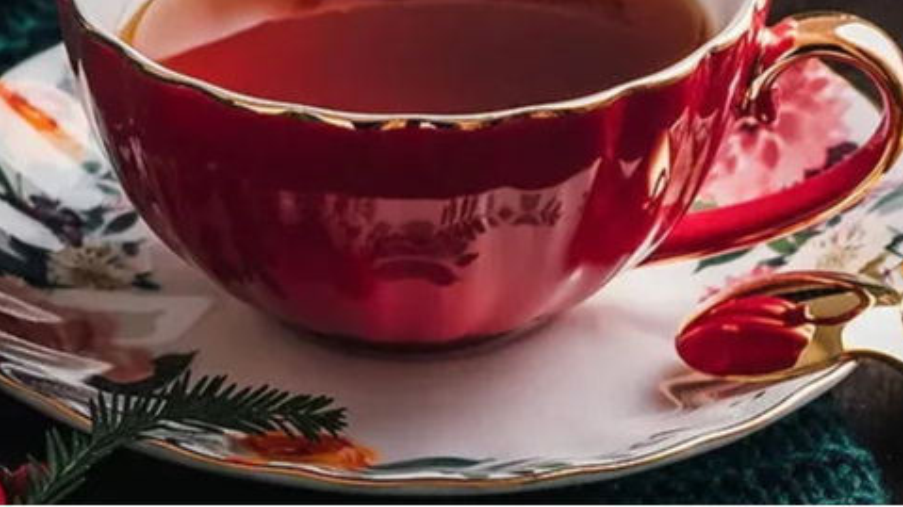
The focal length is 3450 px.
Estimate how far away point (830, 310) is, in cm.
47.2
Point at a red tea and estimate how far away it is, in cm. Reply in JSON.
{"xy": [419, 17], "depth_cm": 50.6}
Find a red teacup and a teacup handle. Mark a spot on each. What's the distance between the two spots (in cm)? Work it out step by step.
Red teacup: pixel (443, 178), depth ≈ 44.1 cm
Teacup handle: pixel (832, 179), depth ≈ 48.6 cm
Difference in the image plane ≈ 5.4 cm
Depth difference = 48.6 - 44.1 = 4.5 cm
Straight-line distance = √(difference in the image plane² + depth difference²) = √(5.4² + 4.5²) = 7.0 cm
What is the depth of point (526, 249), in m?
0.454
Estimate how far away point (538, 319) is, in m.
0.471
